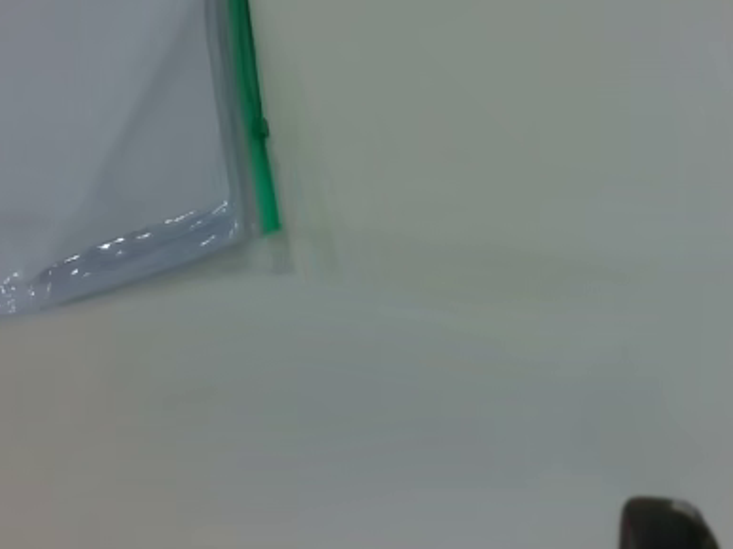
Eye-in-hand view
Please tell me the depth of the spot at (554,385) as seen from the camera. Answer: 0.505 m
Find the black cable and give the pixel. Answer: No black cable visible
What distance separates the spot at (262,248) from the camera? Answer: 0.556 m
